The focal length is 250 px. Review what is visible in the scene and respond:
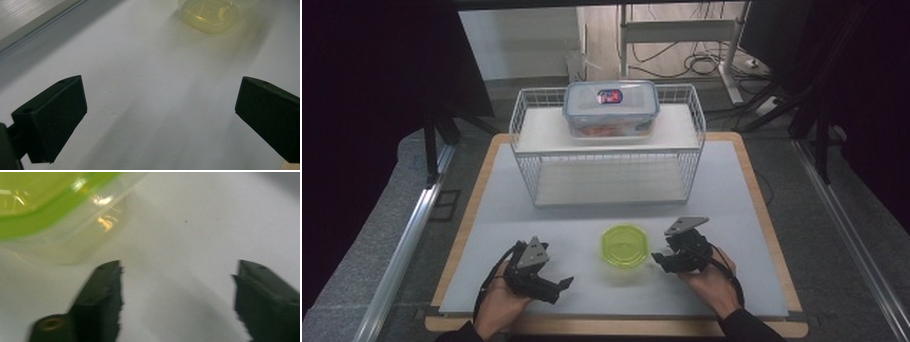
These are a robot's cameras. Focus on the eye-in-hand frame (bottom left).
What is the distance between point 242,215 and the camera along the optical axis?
14.6 centimetres

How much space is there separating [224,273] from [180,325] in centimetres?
3.7

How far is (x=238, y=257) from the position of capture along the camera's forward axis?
13.5 cm

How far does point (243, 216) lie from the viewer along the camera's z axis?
14.5 cm

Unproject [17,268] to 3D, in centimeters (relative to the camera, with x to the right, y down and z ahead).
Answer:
(-7.4, 0.6, 13.9)

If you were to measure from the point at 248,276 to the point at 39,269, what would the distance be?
11.0 cm

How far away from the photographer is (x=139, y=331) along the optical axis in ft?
0.399

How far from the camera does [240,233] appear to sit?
141 millimetres

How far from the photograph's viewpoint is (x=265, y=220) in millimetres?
143

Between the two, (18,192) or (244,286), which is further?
(18,192)

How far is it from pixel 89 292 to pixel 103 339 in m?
0.015

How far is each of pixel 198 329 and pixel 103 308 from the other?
2.61 inches

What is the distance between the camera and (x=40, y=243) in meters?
0.144

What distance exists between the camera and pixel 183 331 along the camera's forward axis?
12.0 centimetres

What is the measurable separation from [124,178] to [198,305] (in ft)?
0.301

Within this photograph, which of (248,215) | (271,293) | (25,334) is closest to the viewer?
(271,293)

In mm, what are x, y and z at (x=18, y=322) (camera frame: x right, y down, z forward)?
(-68, 34, 127)

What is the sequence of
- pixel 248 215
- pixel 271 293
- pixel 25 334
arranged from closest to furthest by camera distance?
pixel 271 293
pixel 25 334
pixel 248 215

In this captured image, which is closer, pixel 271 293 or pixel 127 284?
pixel 271 293

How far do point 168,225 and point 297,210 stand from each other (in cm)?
7.9

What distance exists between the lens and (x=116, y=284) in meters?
0.086

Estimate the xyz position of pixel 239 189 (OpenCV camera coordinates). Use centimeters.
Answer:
(5.7, -4.2, 15.3)

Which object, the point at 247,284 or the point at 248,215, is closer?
the point at 247,284
